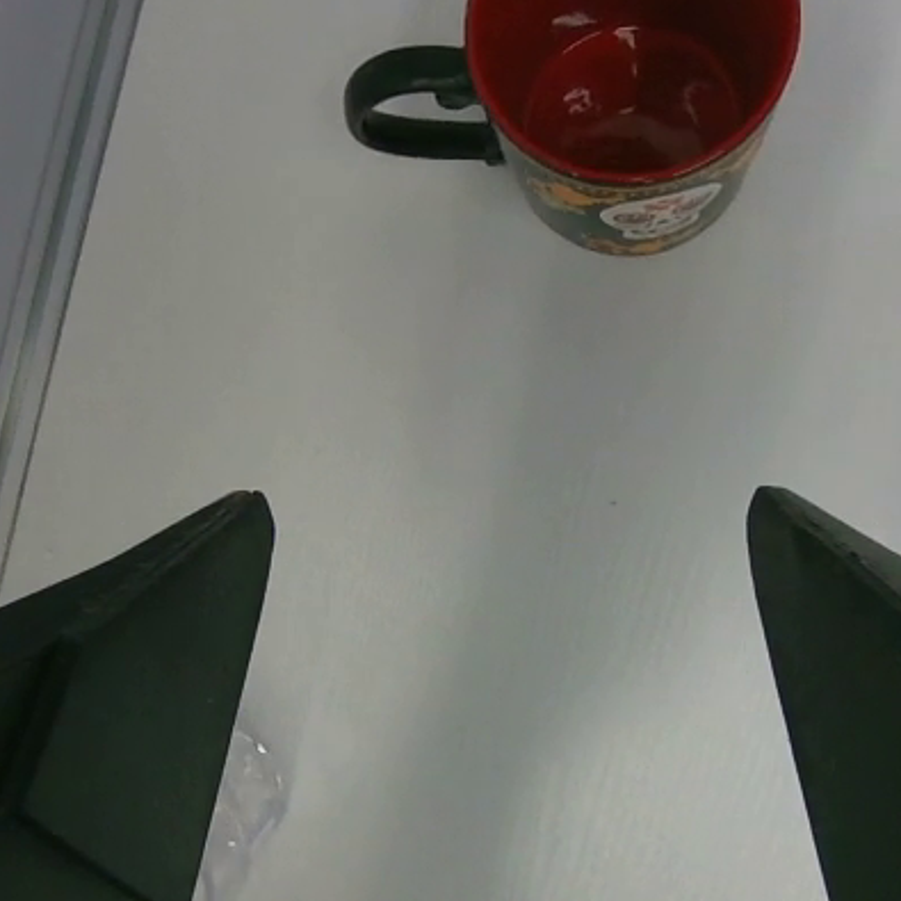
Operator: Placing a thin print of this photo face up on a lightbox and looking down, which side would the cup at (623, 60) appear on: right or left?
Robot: Right
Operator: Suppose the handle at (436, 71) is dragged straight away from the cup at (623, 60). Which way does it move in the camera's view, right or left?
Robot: Left
